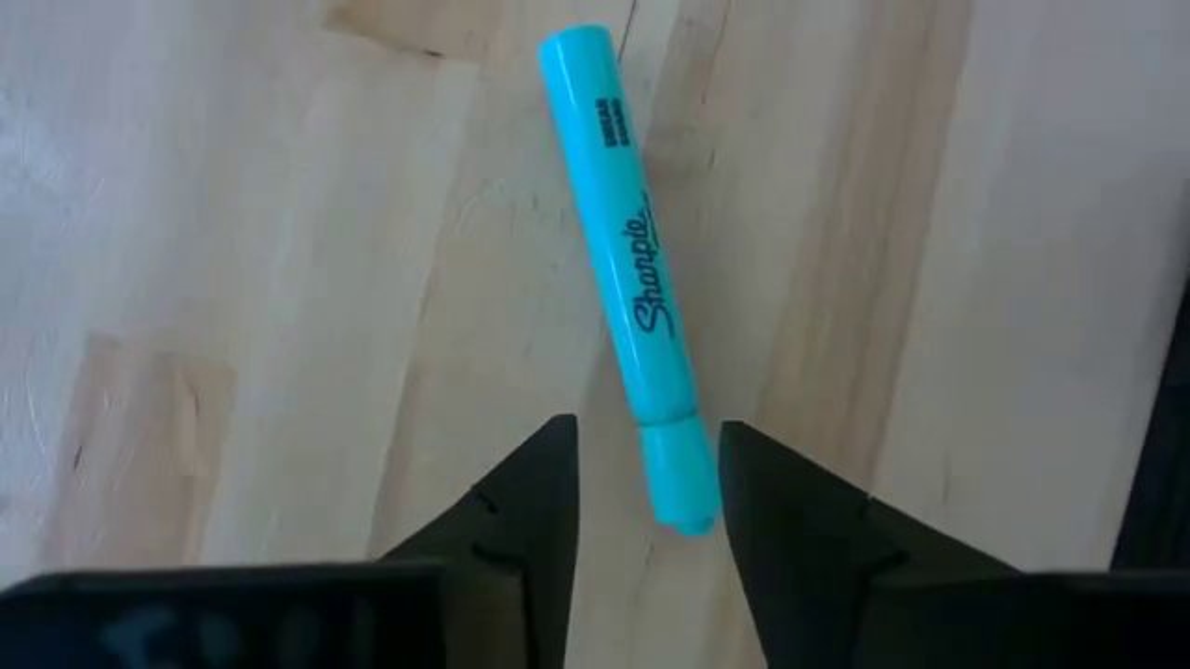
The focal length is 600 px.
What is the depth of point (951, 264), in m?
0.149
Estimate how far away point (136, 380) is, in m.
0.156
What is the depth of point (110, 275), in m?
0.156
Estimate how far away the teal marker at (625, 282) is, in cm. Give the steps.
Physical size ~ 1.5 cm
Endpoints: (599, 289), (666, 273)
Size in pixels = sqrt((666 - 599)**2 + (289 - 273)**2) = 69 px
Distance = focal length * physical size / size in pixels = 600 * 1.5 / 69 = 13.0 cm
